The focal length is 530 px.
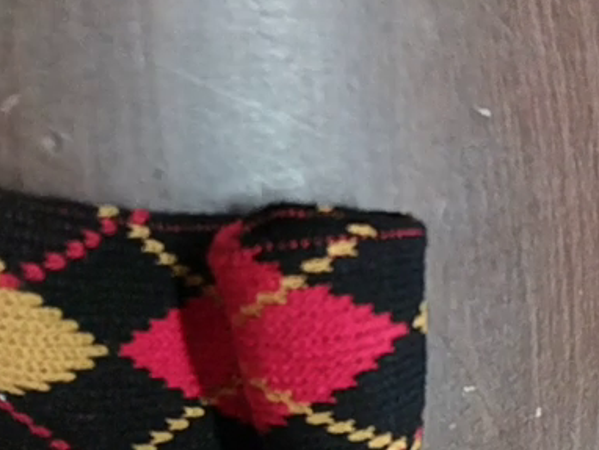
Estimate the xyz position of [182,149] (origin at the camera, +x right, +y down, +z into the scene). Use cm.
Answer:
(-1.9, -1.2, 8.3)

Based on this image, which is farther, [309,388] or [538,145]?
[538,145]

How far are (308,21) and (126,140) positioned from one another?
3.9 centimetres

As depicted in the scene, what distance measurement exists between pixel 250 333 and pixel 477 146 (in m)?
0.07

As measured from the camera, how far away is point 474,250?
11.4cm

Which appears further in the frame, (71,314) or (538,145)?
(538,145)

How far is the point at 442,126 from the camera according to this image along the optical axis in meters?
0.11

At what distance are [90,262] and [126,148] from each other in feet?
0.06

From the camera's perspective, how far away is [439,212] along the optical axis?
0.11m

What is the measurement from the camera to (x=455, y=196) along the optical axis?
0.11 meters

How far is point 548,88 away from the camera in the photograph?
12.1 centimetres

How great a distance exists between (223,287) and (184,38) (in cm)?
4.1

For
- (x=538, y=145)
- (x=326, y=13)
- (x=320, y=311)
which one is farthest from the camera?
(x=538, y=145)

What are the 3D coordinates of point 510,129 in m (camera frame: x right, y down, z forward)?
(0.049, -0.023, 0.116)

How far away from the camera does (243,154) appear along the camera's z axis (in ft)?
0.29

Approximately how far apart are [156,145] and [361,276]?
38mm

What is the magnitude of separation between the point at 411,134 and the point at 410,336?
0.150ft

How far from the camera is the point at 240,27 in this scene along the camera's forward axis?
3.37 inches

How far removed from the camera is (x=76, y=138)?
7.5 cm

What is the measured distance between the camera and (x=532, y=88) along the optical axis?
11.9 centimetres

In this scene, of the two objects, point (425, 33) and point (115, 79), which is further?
point (425, 33)

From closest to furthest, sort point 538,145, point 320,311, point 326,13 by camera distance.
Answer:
1. point 320,311
2. point 326,13
3. point 538,145

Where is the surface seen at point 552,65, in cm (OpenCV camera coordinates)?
(6.5, -4.2, 12.2)
